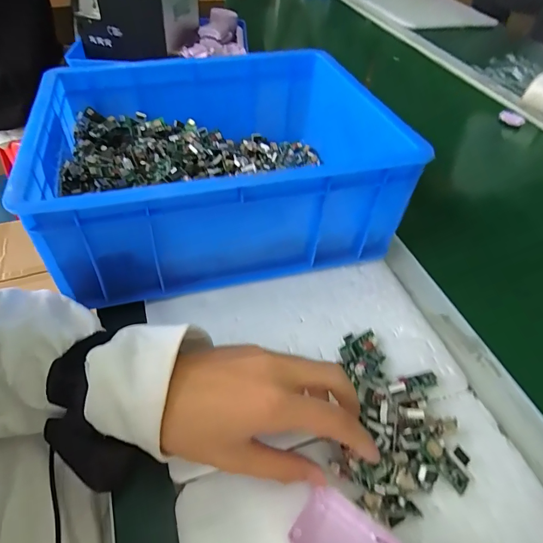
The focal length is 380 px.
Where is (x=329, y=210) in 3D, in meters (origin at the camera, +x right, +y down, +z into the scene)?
(0.050, -0.055, 0.336)

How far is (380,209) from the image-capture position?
355 mm

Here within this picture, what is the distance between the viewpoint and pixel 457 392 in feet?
1.093

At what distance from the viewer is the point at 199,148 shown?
452mm

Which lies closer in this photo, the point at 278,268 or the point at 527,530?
the point at 527,530

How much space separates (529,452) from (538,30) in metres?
1.353

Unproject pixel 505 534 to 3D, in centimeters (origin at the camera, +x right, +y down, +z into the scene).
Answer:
(15.1, 17.0, 27.8)

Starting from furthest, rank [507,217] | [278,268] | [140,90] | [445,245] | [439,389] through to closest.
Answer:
[445,245]
[507,217]
[140,90]
[278,268]
[439,389]

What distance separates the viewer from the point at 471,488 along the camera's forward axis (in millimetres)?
290

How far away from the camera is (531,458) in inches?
12.43

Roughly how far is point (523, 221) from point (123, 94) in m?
0.786

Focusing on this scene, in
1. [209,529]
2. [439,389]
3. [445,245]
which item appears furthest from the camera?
[445,245]

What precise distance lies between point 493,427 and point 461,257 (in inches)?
25.15

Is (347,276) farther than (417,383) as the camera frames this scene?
Yes

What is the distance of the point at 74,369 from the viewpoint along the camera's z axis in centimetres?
24.6

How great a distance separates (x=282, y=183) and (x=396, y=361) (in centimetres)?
18.1

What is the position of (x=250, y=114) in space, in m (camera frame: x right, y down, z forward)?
(-0.030, -0.215, 0.503)

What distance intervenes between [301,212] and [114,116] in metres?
0.266

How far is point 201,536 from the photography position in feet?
0.830

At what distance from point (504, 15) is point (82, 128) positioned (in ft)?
4.911

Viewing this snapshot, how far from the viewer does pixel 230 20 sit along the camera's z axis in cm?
68.8

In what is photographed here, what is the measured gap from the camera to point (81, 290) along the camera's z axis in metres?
0.332

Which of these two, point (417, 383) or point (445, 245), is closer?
point (417, 383)
